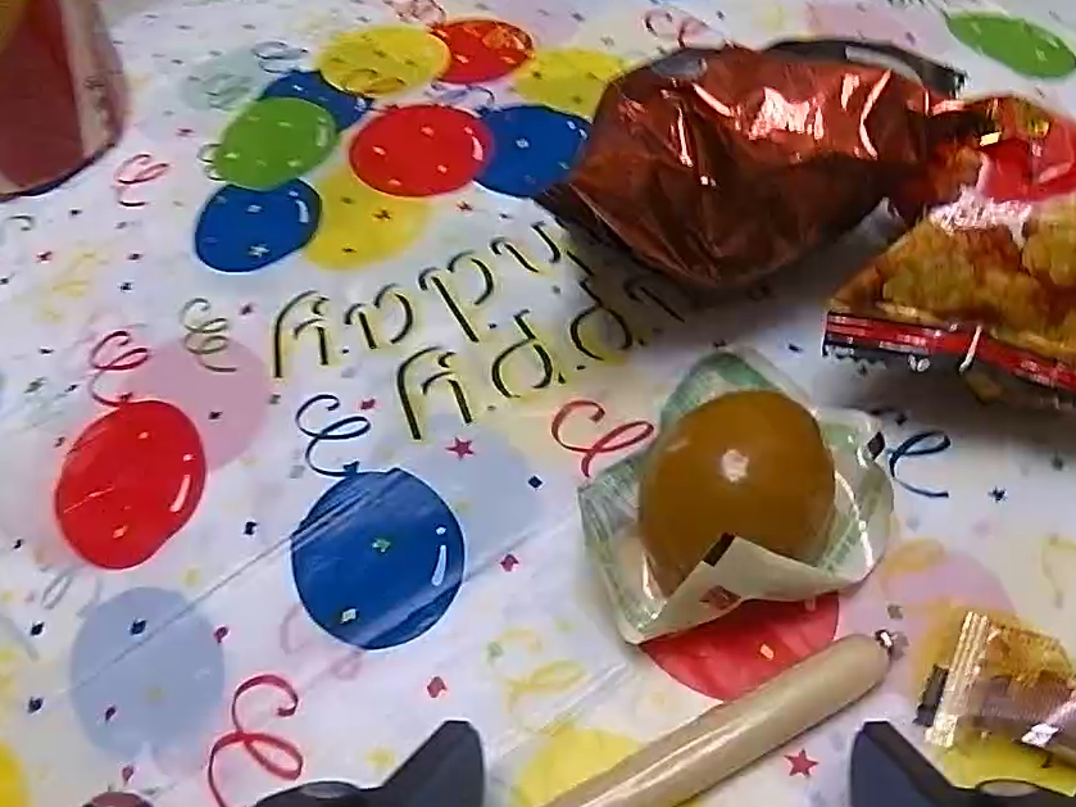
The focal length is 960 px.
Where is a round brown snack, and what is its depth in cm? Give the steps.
Pixel: (744, 465)
Edges: (641, 505), (831, 463)
Size in the image = √((831 − 641)² + (505 − 463)²) = 195 px
Real size ≈ 3.9 cm
Depth = focal length × real size / size in the image = 960 × 3.9 / 195 = 19.2 cm
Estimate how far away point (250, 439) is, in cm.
21.9
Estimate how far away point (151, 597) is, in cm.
19.6
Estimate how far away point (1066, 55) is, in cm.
31.6
